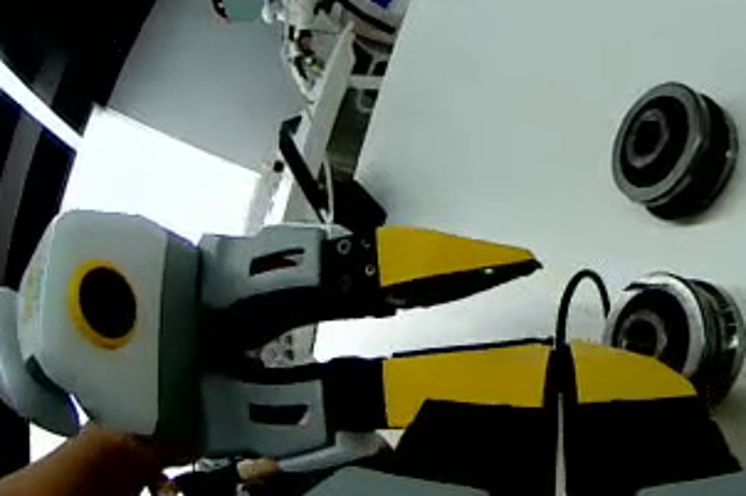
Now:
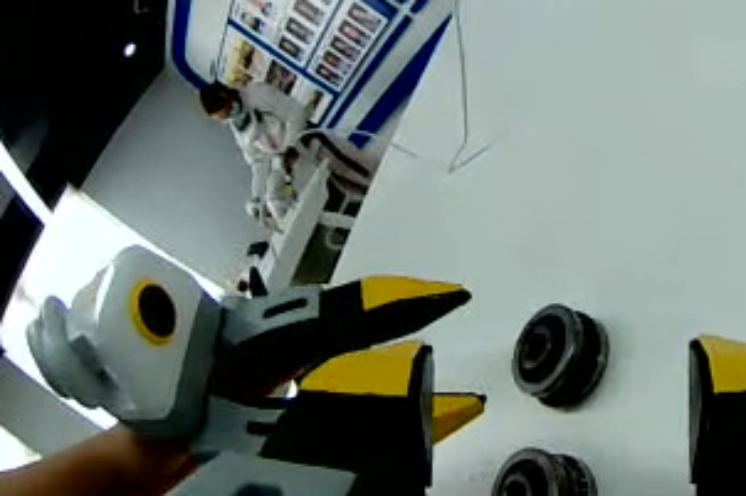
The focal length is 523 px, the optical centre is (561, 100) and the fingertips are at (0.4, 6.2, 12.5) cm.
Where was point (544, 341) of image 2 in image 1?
[658, 131]
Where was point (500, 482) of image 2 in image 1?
[616, 323]
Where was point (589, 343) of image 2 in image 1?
[717, 130]
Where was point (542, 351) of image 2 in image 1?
[656, 144]
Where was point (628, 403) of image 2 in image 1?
out of view
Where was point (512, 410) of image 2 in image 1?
[619, 225]
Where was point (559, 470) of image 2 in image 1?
[701, 301]
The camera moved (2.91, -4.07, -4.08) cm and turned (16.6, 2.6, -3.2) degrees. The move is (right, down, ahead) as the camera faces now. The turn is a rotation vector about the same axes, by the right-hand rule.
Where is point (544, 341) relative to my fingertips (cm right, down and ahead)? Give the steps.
Same point in image 1: (658, 131)
Lens distortion: large, but it mostly cancels out here
With the camera's turn undone = (658, 131) rotated by (-16.6, -2.6, 3.2) degrees = (632, 295)
Disparity in x = 632 - 544 = 88 px
Pixels from centre = 632 - 561 = 71 px
Depth = (focal length * move right - pixels from centre * move ahead) / disparity = (523 * 2.91 - 71 * (-4.08)) / 88 = (1521.93 - (-289.68)) / 88 = 1811.61 / 88 = 20.6 cm
Right of the camera: about -0.7 cm
Down from the camera: about 10.3 cm
Offset = (right, down, depth) - fingertips = (-0.7, 10.3, 20.6) - (0.4, 6.2, 12.5) = (-1.1, 4.1, 8.1) cm
Is that point where the fingertips would close? no
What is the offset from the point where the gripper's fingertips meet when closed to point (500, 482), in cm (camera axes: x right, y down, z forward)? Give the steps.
Same point in image 1: (616, 323)
Lens distortion: too large to triangulate
Estimated depth: about 16.5 cm
Right of the camera: about -2.4 cm
Down from the camera: about 15.1 cm
Offset = (right, down, depth) - fingertips = (-2.4, 15.1, 16.5) - (0.4, 6.2, 12.5) = (-2.8, 8.9, 4.0) cm
Is that point where the fingertips would close? no
